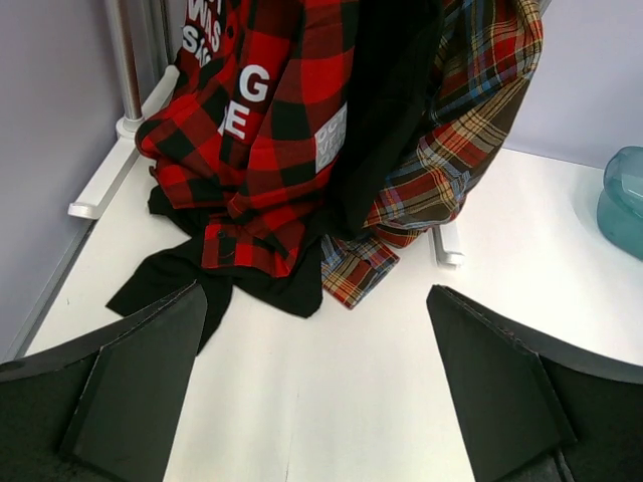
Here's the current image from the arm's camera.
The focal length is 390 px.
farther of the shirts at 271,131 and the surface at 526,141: The surface at 526,141
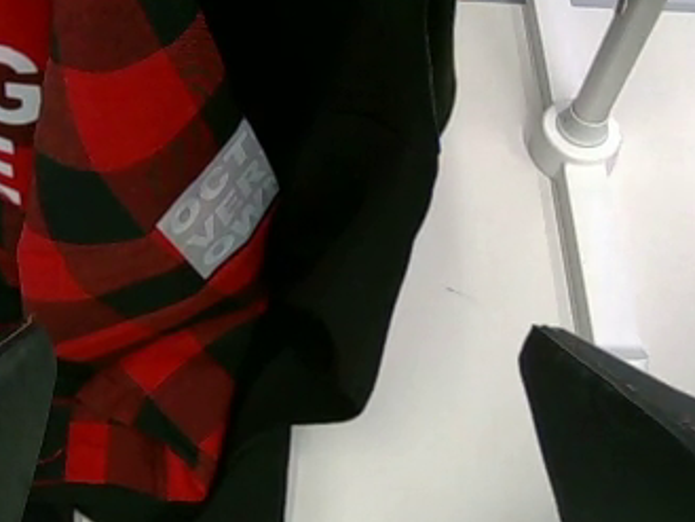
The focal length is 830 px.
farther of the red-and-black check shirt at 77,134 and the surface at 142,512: The surface at 142,512
